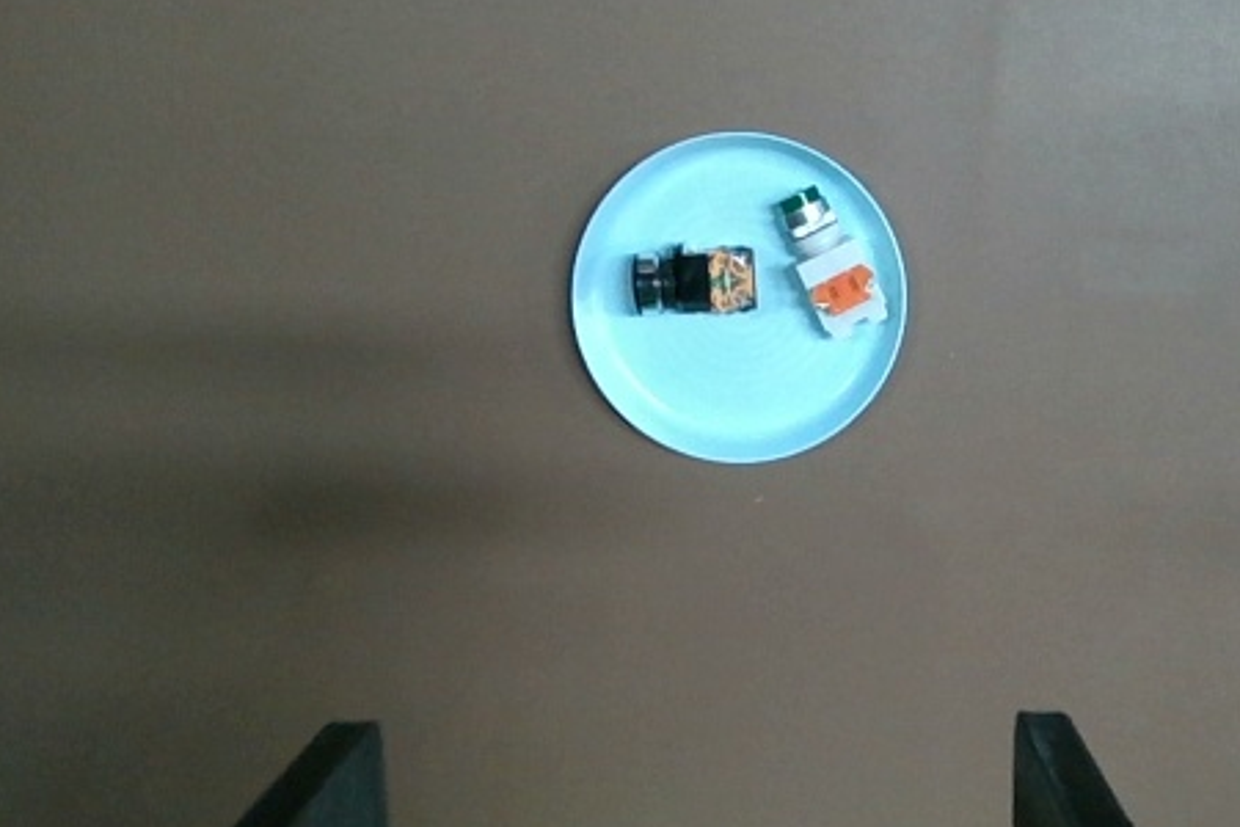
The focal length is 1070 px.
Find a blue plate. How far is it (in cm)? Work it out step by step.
Pixel: (753, 387)
Edges: (571, 297), (905, 297)
Apparent span = 905 - 571 = 334 px
Physical span ≈ 18.5 cm
Distance = focal length × physical span / apparent span = 1070 × 18.5 / 334 = 59.3 cm
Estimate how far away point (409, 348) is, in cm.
60.8
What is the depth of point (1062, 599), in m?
0.638
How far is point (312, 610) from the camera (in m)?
0.637
